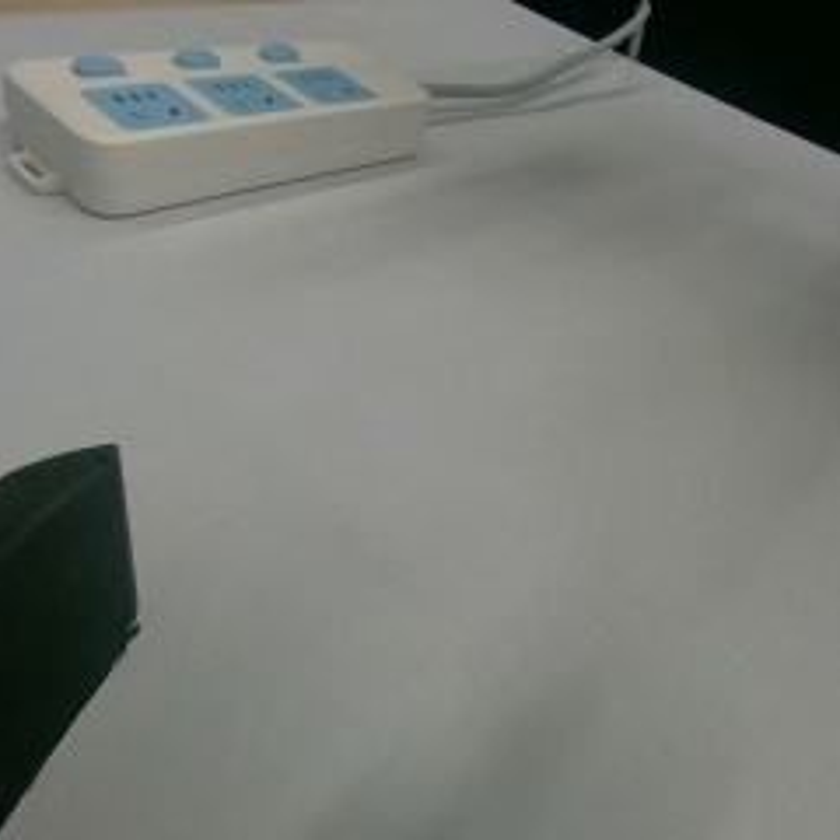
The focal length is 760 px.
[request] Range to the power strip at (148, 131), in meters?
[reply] 0.256 m
